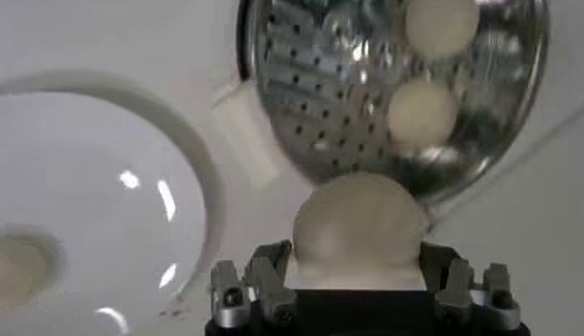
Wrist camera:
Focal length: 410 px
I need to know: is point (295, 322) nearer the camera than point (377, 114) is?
Yes

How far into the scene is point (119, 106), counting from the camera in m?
0.474 m

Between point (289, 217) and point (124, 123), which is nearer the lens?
Point (124, 123)

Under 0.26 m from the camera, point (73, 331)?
No

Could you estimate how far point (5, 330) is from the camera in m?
0.522 m

